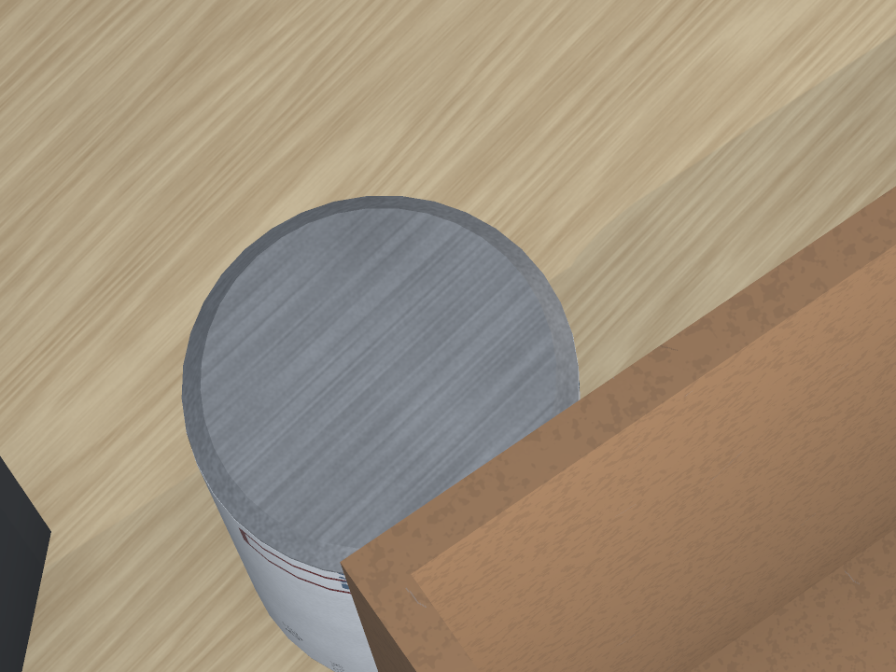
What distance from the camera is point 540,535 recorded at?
0.501 metres

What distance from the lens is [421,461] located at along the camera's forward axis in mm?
592

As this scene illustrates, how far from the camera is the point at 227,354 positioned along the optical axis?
1.969ft

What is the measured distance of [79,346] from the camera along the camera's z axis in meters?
0.719

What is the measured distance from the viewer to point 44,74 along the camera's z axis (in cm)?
73.9

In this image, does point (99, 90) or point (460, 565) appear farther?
point (99, 90)

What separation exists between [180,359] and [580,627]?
6.60 inches

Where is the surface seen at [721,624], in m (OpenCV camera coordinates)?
(0.056, 0.059, 0.662)

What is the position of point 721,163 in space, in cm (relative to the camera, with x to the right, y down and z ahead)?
(6.1, -3.9, 72.4)

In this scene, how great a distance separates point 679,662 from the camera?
66.9cm

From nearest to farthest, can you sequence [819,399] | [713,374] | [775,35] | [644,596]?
[713,374] < [819,399] < [644,596] < [775,35]

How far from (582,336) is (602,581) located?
0.162 m

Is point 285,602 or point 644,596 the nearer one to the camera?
point 644,596

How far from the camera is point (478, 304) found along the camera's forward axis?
601mm

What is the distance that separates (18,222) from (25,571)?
0.087 m

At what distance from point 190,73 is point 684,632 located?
18.4cm

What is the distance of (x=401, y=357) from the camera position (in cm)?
59.8
